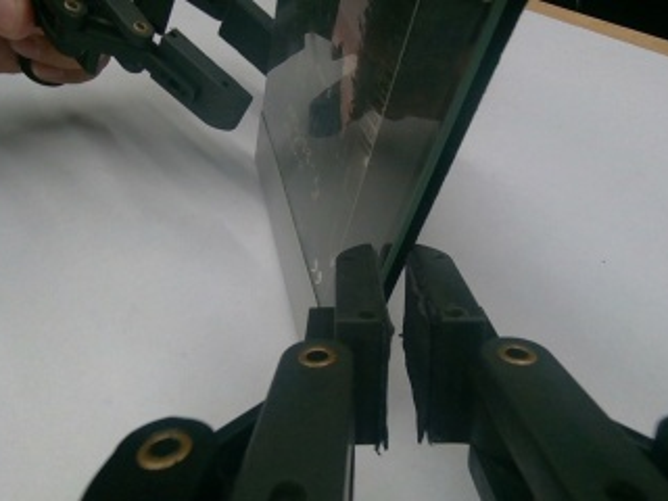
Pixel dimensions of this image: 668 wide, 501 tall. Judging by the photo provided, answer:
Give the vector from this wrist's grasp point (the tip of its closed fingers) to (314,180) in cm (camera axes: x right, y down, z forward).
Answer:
(-2.0, -3.1, 4.9)

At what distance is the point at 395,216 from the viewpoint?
87 millimetres

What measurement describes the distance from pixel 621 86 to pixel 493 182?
16.1 centimetres

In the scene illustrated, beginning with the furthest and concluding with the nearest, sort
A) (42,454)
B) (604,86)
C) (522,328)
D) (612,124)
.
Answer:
(604,86) → (612,124) → (522,328) → (42,454)

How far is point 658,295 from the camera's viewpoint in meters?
0.185

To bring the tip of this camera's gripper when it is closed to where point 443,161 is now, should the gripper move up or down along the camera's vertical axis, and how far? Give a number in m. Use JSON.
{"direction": "up", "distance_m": 0.021}

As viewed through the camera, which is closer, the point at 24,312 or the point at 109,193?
the point at 24,312

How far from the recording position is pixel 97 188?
0.779 feet

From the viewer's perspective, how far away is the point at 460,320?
74 millimetres

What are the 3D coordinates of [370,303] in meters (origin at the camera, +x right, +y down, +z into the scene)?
(0.006, 0.009, 0.079)

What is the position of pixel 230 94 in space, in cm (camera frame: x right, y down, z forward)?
(-4.7, -7.1, 21.0)

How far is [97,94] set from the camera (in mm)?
306

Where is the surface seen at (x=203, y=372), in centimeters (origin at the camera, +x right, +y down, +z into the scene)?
(-4.7, 4.4, 16.5)

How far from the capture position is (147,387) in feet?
0.529

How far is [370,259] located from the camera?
0.094 m

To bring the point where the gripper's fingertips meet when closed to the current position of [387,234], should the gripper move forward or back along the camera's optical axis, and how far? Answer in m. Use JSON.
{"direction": "back", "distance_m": 0.022}

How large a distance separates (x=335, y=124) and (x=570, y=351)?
0.122 meters

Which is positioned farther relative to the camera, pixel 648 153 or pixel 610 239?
pixel 648 153

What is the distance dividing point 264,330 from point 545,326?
11.0 centimetres

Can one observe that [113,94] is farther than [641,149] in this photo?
Yes

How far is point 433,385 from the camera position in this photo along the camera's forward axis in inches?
3.05

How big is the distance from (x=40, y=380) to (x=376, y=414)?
142mm

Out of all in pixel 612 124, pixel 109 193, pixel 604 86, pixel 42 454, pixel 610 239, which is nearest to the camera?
pixel 42 454

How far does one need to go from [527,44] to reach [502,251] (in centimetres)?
24.3

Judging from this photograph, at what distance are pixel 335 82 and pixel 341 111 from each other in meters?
0.014

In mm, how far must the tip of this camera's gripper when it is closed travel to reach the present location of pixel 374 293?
30

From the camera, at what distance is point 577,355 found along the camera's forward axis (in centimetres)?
16.6
